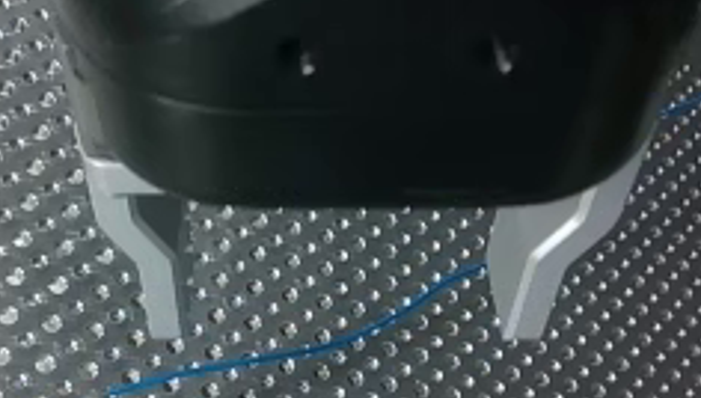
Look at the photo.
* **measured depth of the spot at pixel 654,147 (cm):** 66.0
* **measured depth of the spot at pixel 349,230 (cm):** 51.1
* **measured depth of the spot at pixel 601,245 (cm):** 59.7
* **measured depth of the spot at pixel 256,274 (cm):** 47.2
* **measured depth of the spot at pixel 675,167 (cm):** 66.0
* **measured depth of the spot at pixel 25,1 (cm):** 47.9
